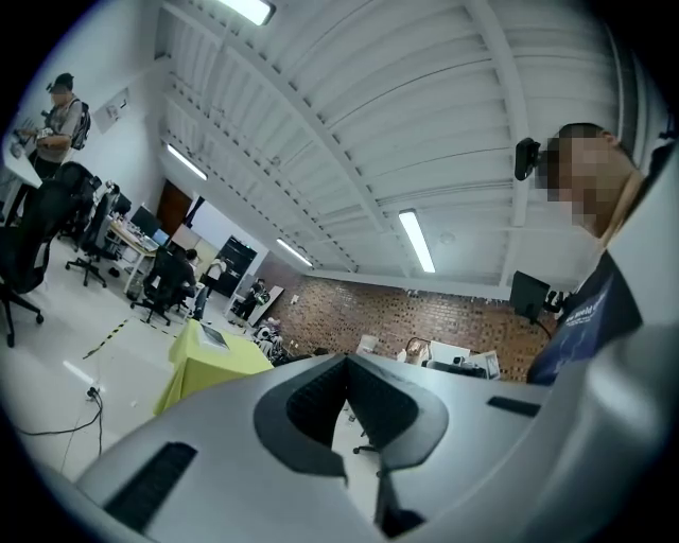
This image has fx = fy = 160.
- By what amount is pixel (382, 242) deeper than pixel (438, 360)?
- About 1.06 metres.
- Which is closer: pixel (272, 190), pixel (376, 150)?
- Pixel (376, 150).
- Which sits closer to the camera, pixel (300, 314) or pixel (281, 178), in this frame?
- Pixel (281, 178).
- From where this photo was taken, how far away is pixel (360, 347)?
- About 2.55 metres.
- So how far is pixel (438, 360) from pixel (382, 242)?
- About 1.99 metres.
- Say how far pixel (376, 150) is from pixel (272, 190).
- About 1.83 metres.
- Compute the norm of the vector from pixel (360, 347) to pixel (281, 178).
- About 3.07 metres.
